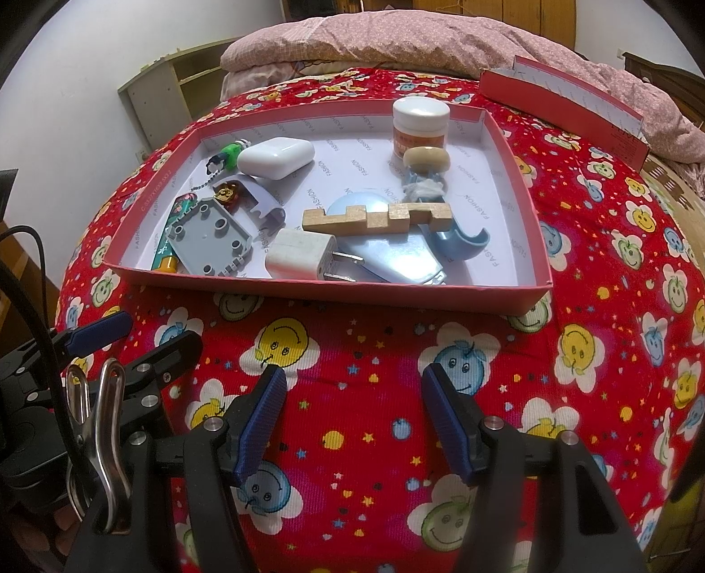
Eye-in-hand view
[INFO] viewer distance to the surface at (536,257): 12 cm.
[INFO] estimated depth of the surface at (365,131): 22 cm.
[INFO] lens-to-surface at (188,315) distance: 15 cm.
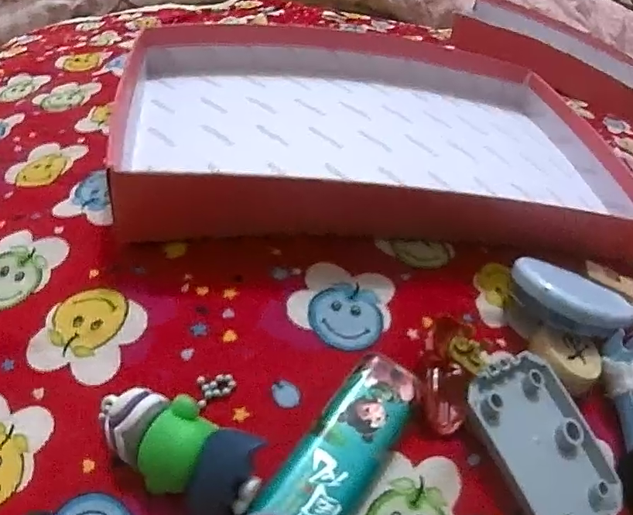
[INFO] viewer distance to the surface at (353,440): 12 cm.
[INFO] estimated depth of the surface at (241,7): 55 cm.
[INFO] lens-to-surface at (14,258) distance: 16 cm.
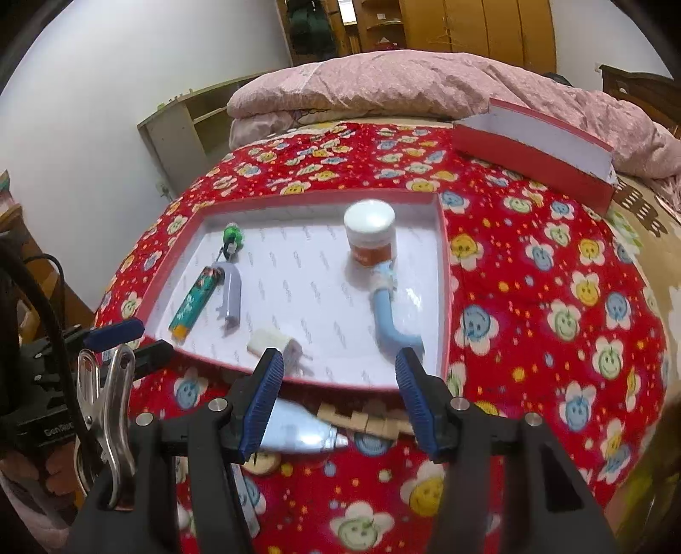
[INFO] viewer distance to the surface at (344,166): 36 cm.
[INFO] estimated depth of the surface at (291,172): 38 cm.
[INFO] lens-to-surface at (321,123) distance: 66 cm.
